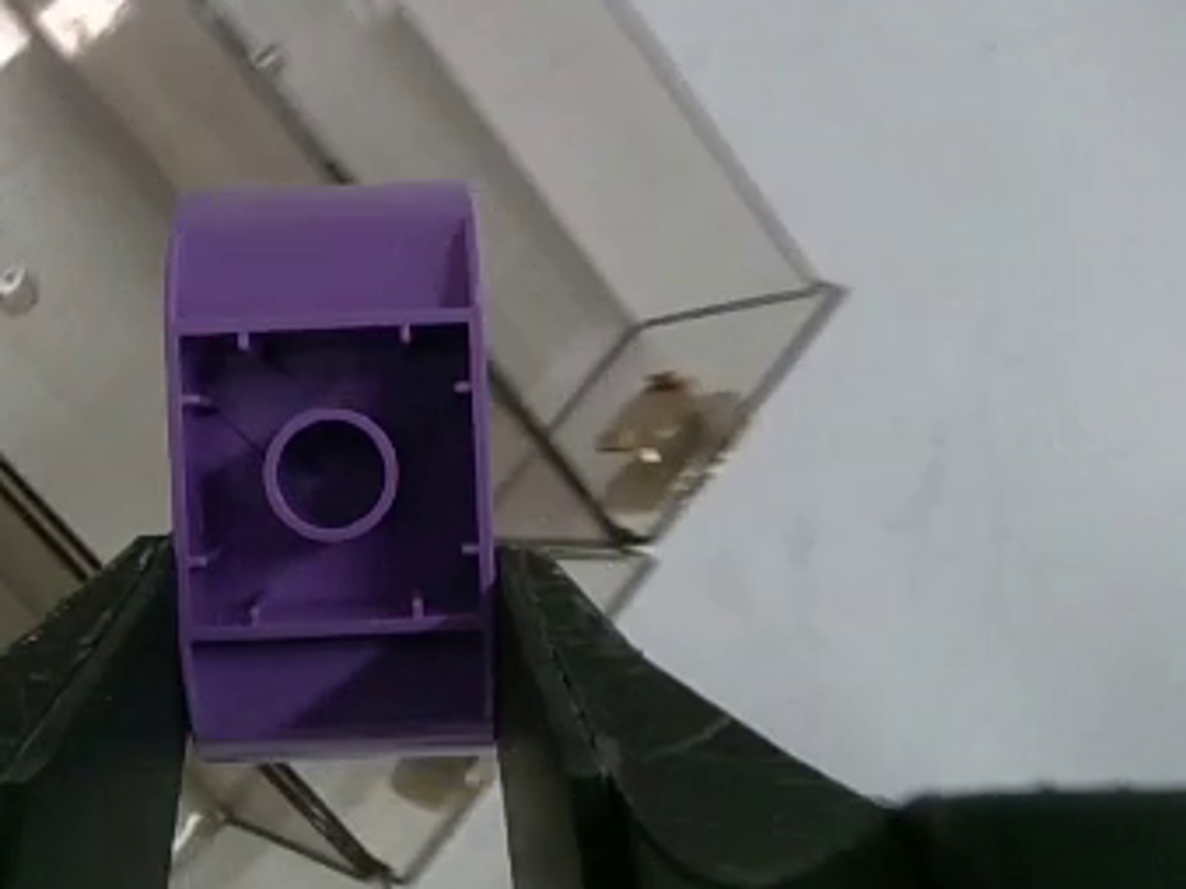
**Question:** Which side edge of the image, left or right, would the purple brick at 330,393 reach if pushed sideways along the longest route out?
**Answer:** right

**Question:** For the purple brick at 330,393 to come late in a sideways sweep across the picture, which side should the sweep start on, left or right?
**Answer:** right

